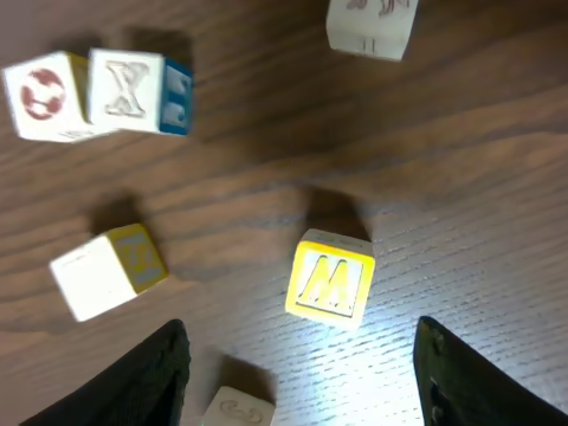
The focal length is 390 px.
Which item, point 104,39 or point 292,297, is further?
point 104,39

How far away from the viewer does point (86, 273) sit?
16.3cm

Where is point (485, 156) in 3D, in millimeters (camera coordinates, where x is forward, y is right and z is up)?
(158, 85, 24)

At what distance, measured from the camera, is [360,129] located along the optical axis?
0.545 feet

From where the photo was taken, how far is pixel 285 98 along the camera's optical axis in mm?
170

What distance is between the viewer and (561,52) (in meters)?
0.15

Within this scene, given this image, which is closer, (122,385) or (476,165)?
(122,385)

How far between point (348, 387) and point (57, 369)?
155 millimetres

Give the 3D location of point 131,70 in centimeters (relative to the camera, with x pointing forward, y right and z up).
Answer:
(15.0, -5.9, 5.5)

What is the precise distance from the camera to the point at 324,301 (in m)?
0.15

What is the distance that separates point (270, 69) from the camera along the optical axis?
17.0 cm

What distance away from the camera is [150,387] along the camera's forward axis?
72mm

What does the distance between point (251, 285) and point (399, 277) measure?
68 millimetres

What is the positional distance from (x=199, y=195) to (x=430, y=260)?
10.9 centimetres

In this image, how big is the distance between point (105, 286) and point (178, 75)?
0.09m

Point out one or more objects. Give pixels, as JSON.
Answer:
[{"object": "pale cube", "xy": [239, 410]}]

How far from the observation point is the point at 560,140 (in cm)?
15.2

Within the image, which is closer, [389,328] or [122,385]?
[122,385]
